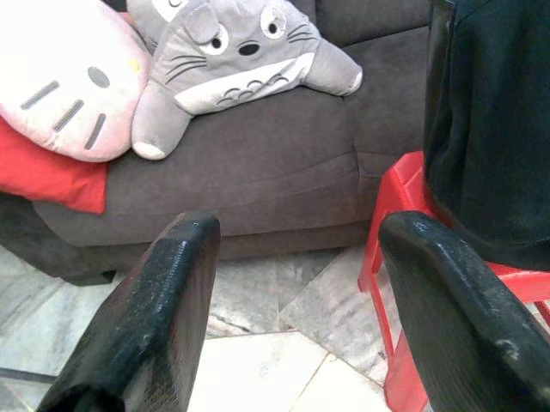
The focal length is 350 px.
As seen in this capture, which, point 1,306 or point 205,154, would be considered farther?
point 1,306

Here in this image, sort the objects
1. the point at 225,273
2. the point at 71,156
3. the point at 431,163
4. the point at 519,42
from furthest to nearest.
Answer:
the point at 225,273 → the point at 71,156 → the point at 431,163 → the point at 519,42

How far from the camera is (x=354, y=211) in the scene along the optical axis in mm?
691

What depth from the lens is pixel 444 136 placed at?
0.875 feet

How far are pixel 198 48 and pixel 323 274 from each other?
58.1cm

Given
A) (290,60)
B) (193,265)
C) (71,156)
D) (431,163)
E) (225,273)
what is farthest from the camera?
(225,273)

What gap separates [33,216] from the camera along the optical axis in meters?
0.743

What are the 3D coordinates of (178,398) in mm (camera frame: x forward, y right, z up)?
(66, -19, -37)

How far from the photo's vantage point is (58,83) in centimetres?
55.7

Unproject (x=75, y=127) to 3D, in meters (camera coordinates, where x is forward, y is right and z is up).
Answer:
(0.569, -0.332, 0.126)

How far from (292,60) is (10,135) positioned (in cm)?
51.8

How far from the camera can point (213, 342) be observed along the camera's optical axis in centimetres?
81.3

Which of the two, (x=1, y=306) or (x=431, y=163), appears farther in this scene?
(x=1, y=306)

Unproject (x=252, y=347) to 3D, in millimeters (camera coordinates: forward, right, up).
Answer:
(789, -60, -323)

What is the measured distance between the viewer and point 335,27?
0.903m

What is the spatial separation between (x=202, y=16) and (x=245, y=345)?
67.8 centimetres

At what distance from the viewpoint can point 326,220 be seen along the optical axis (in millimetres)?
711

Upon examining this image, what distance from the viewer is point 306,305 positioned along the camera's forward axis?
0.833 meters

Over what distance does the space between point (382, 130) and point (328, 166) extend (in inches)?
4.73

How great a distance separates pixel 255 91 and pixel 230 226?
0.274 meters

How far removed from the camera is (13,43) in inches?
21.00

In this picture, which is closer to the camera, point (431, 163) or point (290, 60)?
point (431, 163)

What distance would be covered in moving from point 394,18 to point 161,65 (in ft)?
1.944
